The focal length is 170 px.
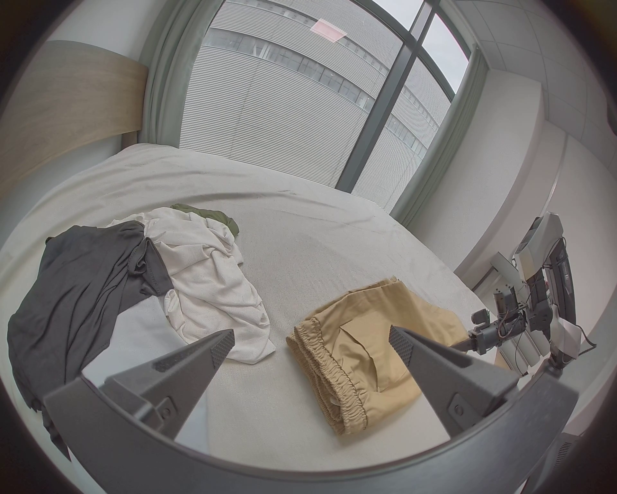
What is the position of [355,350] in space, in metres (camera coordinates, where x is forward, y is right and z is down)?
(0.192, 0.061, 0.135)

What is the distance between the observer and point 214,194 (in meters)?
0.434

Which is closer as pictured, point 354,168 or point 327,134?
point 327,134

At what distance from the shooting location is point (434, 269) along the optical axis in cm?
73.4

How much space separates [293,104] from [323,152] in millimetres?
427

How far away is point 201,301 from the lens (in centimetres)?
18.7

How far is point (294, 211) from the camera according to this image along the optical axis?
0.577 meters

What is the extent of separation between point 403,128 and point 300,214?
1.415 meters

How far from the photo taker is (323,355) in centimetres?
17.3

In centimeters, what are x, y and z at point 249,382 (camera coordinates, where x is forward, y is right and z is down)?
(15.8, -7.0, 16.0)

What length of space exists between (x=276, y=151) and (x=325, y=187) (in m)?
0.436

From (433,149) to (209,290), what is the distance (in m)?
2.061

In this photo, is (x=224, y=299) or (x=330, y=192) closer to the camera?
(x=224, y=299)

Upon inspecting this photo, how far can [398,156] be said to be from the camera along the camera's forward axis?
4.348 feet

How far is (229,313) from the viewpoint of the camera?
0.651 feet

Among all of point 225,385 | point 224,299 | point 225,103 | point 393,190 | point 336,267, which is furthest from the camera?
point 393,190

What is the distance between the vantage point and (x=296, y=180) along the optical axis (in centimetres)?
101.1

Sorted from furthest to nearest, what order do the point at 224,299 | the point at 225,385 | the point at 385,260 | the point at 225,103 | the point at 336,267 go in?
the point at 225,103 > the point at 385,260 > the point at 336,267 > the point at 224,299 > the point at 225,385

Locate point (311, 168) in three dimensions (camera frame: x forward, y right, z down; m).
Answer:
(1.242, 0.026, -0.633)

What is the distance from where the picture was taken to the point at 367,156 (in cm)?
122.3

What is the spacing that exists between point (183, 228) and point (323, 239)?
1.200ft

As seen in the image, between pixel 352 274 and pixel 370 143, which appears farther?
pixel 370 143

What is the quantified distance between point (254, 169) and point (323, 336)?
940mm
